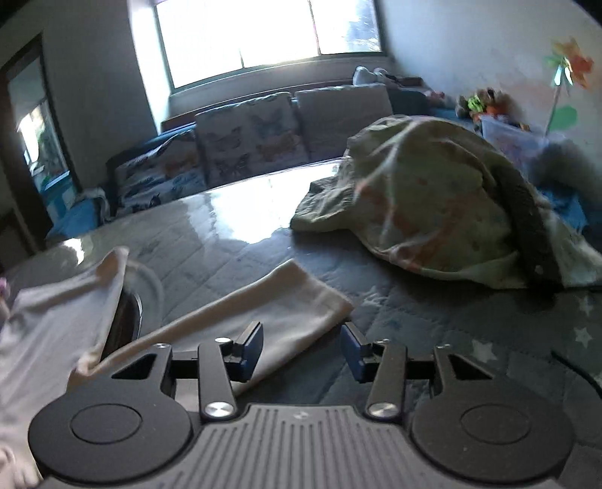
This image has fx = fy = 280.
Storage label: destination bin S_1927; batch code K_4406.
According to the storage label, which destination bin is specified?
The specified destination bin is S_1927.
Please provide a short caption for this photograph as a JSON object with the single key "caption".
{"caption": "A robotic gripper faces pieces of fabric laid out in a living space."}
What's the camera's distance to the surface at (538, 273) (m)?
0.165 m.
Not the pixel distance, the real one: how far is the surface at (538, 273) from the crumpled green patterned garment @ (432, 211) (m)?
0.108 m.
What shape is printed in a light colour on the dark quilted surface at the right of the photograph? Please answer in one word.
Stars
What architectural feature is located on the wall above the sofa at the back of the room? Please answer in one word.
Window
